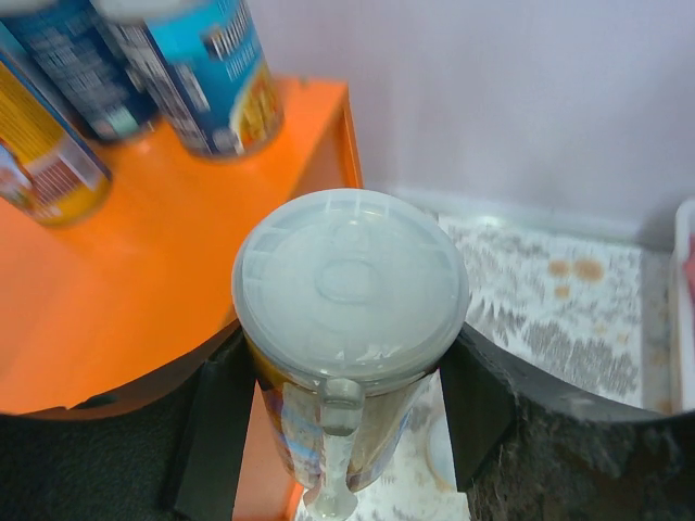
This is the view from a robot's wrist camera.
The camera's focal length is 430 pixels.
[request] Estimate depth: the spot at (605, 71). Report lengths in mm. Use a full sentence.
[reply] Along the camera's viewing axis, the spot at (605, 71) is 452 millimetres out.
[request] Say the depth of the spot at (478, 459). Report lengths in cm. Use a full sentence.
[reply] From where the picture was taken, the spot at (478, 459) is about 9.9 centimetres away.
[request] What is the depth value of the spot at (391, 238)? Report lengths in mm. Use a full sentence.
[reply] Looking through the camera, the spot at (391, 238) is about 120 millimetres away.
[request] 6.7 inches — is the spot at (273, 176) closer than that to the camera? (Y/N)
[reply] N.
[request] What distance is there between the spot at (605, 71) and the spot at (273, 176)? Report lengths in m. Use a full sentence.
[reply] The spot at (273, 176) lies at a distance from the spot at (605, 71) of about 0.389 metres.
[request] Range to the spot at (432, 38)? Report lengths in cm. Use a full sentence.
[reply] Along the camera's viewing axis, the spot at (432, 38) is 47.7 centimetres out.
